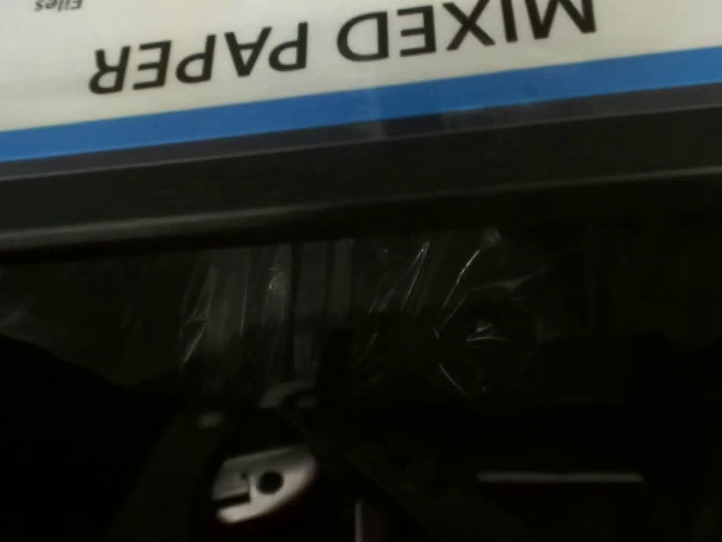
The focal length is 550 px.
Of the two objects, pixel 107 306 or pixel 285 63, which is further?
pixel 107 306

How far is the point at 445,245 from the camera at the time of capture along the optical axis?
1.742ft

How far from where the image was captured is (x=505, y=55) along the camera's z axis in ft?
0.48

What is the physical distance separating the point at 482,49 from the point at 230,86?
72 mm

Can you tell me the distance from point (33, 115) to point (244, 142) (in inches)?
2.69

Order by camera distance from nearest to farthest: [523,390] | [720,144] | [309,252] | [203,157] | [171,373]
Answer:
[720,144]
[203,157]
[171,373]
[523,390]
[309,252]

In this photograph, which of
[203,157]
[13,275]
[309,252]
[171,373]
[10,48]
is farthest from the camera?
[309,252]

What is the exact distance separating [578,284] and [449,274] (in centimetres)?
11.9

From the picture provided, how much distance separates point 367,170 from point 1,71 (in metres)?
0.12

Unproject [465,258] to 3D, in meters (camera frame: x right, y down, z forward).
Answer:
(0.101, -0.012, 0.524)

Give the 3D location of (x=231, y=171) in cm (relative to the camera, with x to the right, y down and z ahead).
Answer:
(-3.5, -2.7, 15.1)

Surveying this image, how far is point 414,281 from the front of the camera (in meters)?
0.53

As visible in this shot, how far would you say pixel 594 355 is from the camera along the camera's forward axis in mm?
482

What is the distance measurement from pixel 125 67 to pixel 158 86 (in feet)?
0.05

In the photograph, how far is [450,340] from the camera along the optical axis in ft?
1.67

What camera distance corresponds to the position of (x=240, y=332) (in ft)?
1.63

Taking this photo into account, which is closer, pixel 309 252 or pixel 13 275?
pixel 13 275

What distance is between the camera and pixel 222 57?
16.5 cm

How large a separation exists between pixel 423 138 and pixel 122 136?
0.282 feet

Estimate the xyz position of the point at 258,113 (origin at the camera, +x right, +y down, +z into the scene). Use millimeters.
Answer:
(-28, -44, 156)

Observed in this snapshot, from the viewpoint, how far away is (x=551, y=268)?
0.51m

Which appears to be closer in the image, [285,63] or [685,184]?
[685,184]

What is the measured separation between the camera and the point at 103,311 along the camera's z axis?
0.34m
